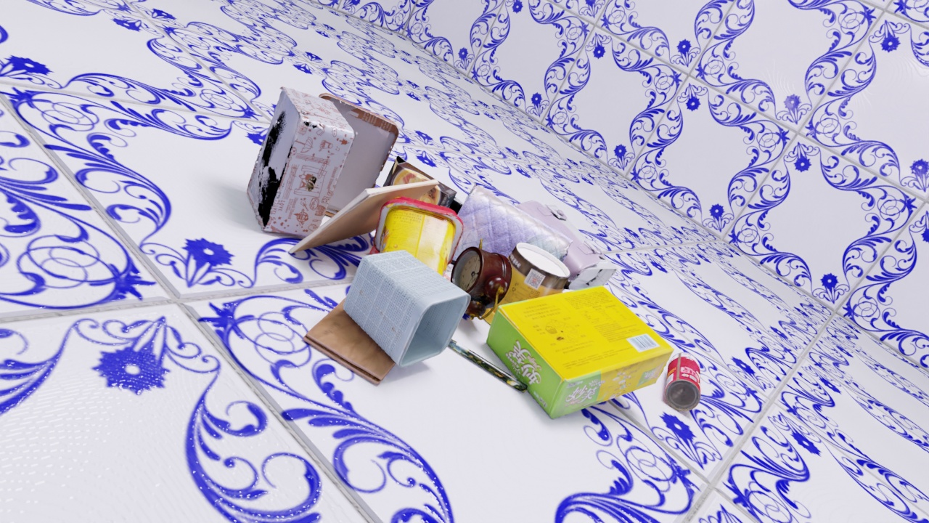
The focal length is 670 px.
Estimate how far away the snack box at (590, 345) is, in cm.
92.4
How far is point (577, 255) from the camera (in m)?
1.257
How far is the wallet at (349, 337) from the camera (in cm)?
77.3
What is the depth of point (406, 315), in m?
0.729
